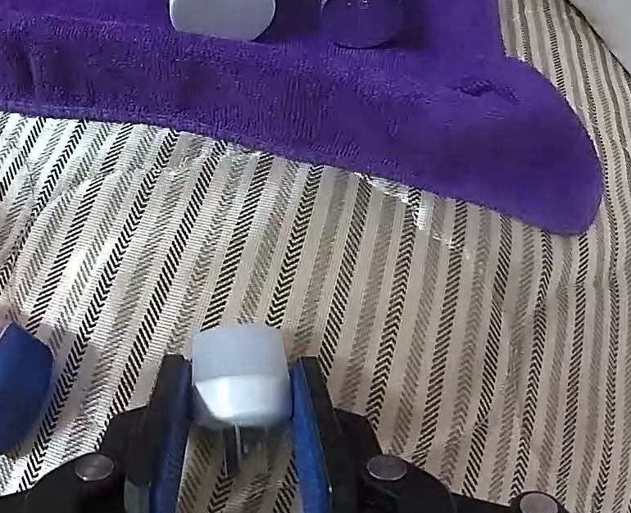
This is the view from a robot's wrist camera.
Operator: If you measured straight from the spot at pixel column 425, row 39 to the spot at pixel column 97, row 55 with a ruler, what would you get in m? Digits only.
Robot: 0.124
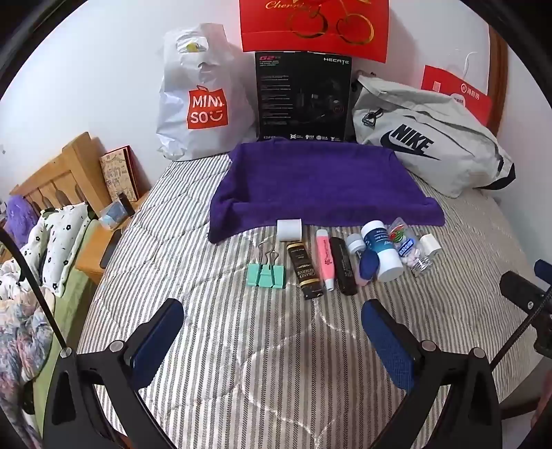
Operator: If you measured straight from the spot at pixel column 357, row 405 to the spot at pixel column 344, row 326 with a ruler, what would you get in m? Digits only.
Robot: 0.089
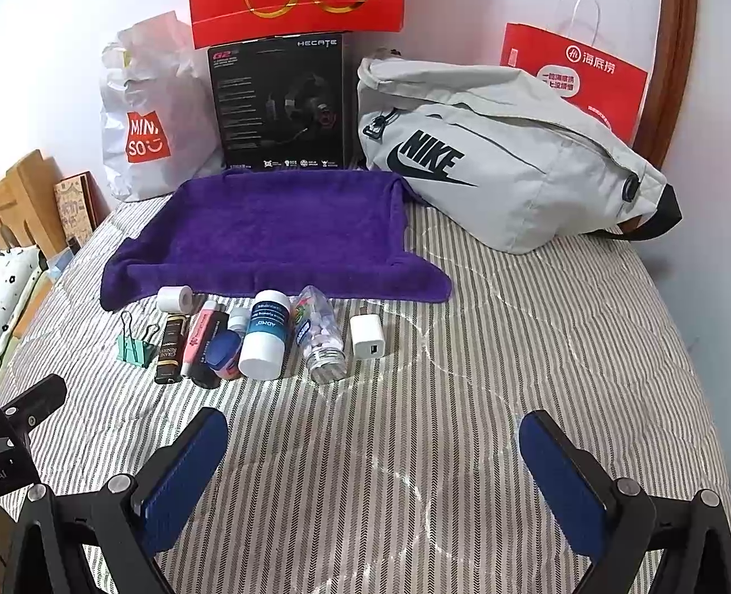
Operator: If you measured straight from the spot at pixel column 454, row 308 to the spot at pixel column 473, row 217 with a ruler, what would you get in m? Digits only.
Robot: 0.130
